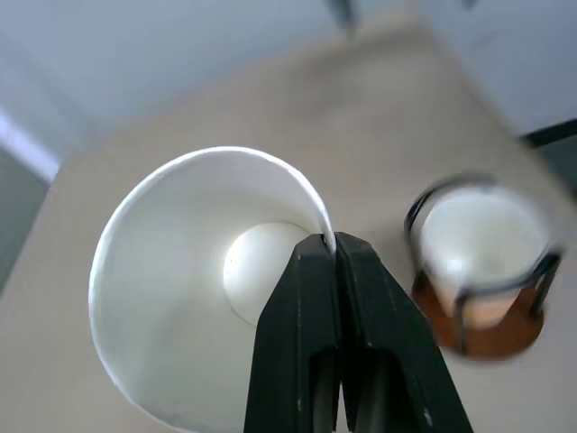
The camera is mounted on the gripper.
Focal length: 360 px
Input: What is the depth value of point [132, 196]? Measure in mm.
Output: That's 99 mm.
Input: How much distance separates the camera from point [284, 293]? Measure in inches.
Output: I'd say 2.7 in.
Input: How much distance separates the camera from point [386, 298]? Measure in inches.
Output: Approximately 2.6 in.
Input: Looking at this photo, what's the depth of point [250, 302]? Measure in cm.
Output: Its depth is about 14.9 cm.
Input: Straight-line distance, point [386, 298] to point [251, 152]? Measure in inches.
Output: Close to 1.9 in.
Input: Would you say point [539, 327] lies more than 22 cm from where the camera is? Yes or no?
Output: yes
